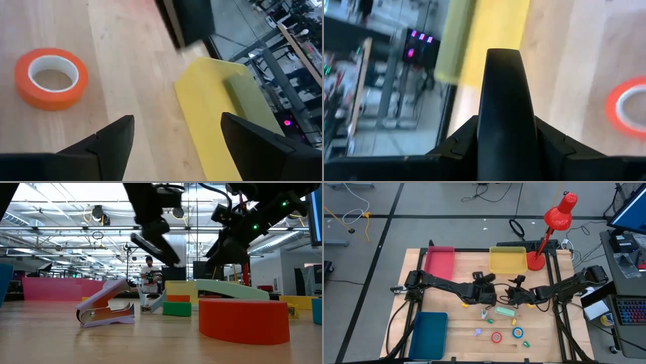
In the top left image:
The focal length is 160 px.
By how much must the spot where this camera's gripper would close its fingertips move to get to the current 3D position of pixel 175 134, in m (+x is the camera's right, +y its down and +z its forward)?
(0.011, 0.047, 0.138)

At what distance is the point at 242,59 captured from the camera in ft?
8.65

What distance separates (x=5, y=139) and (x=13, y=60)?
8.1 centimetres

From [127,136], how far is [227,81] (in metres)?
0.34

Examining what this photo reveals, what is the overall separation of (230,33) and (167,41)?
123.93 inches

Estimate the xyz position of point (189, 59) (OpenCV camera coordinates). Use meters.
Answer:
(0.064, -0.074, 0.370)

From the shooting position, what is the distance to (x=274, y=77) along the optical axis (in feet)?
7.40

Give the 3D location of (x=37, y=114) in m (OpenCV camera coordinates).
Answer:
(-0.121, 0.022, 0.157)

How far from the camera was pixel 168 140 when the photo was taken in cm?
23.4

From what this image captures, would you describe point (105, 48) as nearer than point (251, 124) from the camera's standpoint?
No

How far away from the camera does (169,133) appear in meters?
0.24

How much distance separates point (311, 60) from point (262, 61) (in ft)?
1.83

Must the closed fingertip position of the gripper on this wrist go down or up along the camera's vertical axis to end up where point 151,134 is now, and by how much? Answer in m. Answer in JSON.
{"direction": "down", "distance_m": 0.040}

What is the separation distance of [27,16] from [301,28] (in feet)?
10.25

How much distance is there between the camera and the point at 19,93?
0.497 ft

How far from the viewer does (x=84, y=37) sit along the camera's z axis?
230 millimetres

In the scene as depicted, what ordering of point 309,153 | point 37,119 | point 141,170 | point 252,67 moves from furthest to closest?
point 252,67, point 141,170, point 37,119, point 309,153

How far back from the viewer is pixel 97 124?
0.19 m

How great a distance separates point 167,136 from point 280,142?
182mm

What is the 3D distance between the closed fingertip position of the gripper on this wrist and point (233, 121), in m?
0.04

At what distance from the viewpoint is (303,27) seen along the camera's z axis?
2.27m

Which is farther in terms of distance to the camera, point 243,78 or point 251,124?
point 243,78

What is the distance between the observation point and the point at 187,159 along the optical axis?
0.777 feet

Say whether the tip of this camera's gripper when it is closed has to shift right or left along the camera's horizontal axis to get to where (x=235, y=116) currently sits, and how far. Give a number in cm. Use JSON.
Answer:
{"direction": "right", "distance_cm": 3.3}

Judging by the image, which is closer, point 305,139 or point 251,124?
point 251,124

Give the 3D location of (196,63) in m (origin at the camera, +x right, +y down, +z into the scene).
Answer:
(0.054, -0.044, 0.253)

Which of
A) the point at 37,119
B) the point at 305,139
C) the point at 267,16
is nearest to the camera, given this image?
the point at 37,119
